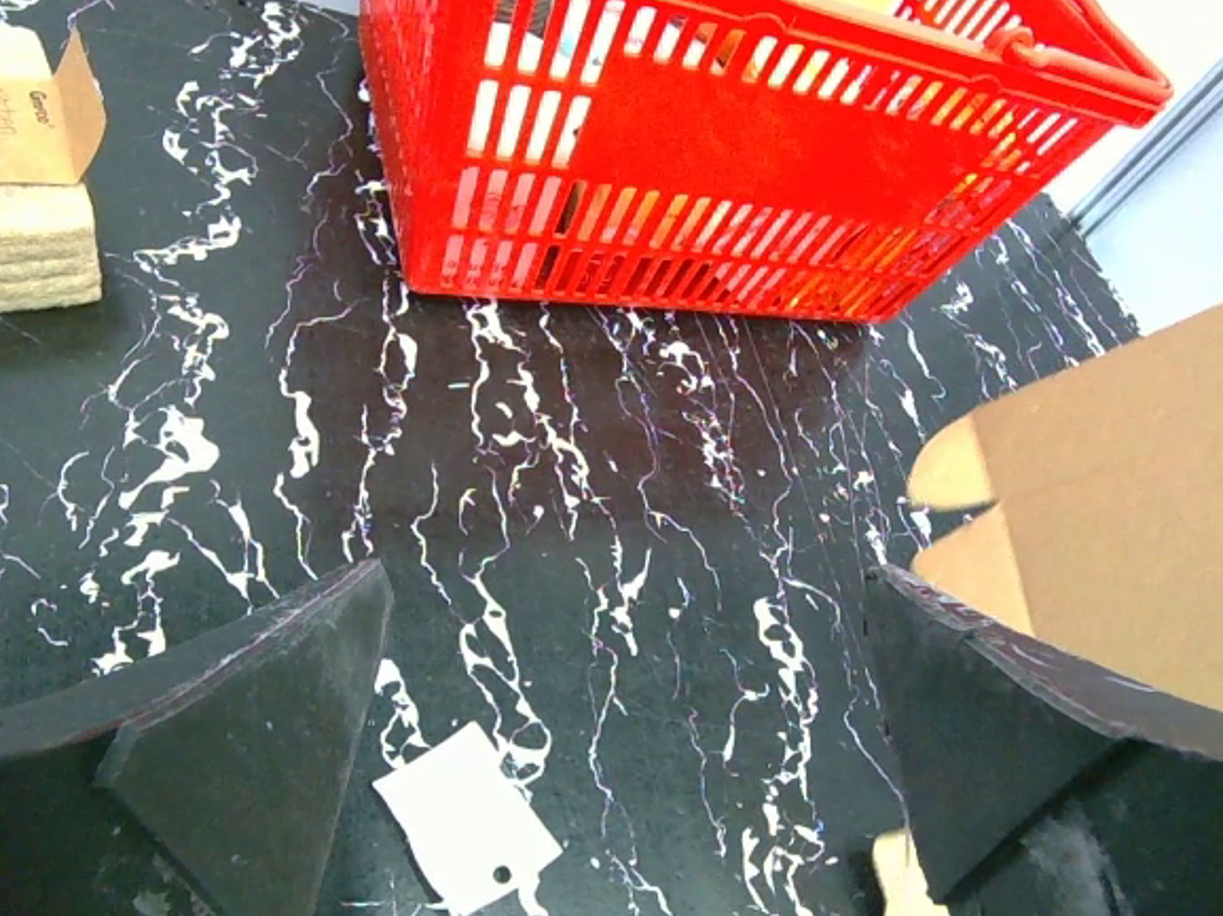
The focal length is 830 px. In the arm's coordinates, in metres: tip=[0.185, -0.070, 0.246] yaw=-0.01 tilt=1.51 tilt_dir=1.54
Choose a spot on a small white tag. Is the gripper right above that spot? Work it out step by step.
Small white tag: at (481, 843)
Spot straight below the gripper: (410, 846)
Error right in the picture ≈ 0.028 m
Error up in the picture ≈ 0.004 m
Picture right, in the arm's axes = (cos(yaw), sin(yaw)) = (cos(-0.01), sin(-0.01)) = (1.000, -0.010)
Picture up, in the arm's axes = (-sin(yaw), cos(yaw)) = (0.010, 1.000)
Move = error right * picture right + error up * picture up = 0.028 * (1.000, -0.010) + 0.004 * (0.010, 1.000) = (0.028, 0.004) m
Target = tip + move = (0.185, -0.070) + (0.028, 0.004) = (0.213, -0.066) m
Distance to move = sqrt(0.028^2 + 0.004^2) = 0.028 m
Lined up (within 0.02 m)? 0.028 >= 0.02, so no
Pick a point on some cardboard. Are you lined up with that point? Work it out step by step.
Cardboard: at (24, 130)
Spot straight below the gripper: (410, 846)
Error right in the picture ≈ -0.240 m
Error up in the picture ≈ 0.288 m
Picture right, in the arm's axes = (cos(yaw), sin(yaw)) = (cos(-0.01), sin(-0.01)) = (1.000, -0.010)
Picture up, in the arm's axes = (-sin(yaw), cos(yaw)) = (0.010, 1.000)
Move = error right * picture right + error up * picture up = -0.240 * (1.000, -0.010) + 0.288 * (0.010, 1.000) = (-0.237, 0.290) m
Target = tip + move = (0.185, -0.070) + (-0.237, 0.290) = (-0.052, 0.220) m
Distance to move = sqrt((-0.237)^2 + 0.290^2) = 0.375 m
Lined up (within 0.02 m)? 0.375 >= 0.02, so no
